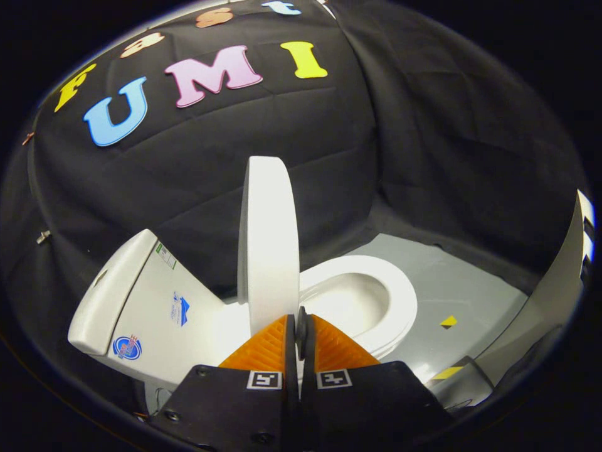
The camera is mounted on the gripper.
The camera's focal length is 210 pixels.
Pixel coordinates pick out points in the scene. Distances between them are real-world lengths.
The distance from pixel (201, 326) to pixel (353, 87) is 117 cm.
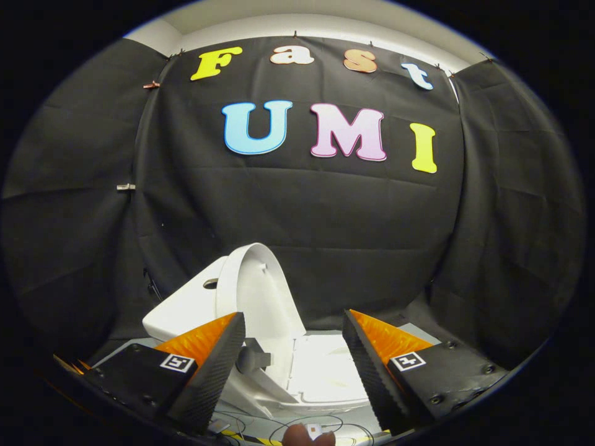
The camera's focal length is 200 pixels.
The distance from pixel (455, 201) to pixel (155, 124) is 174 cm.
